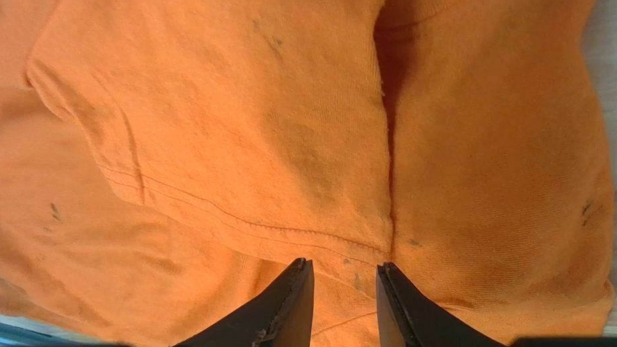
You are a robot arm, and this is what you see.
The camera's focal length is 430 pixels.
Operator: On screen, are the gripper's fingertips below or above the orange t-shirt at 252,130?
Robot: Below.
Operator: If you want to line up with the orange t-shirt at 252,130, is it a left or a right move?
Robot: Left.
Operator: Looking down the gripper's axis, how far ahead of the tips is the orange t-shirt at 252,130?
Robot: 3.5 centimeters.
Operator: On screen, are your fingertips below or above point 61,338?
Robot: Above.
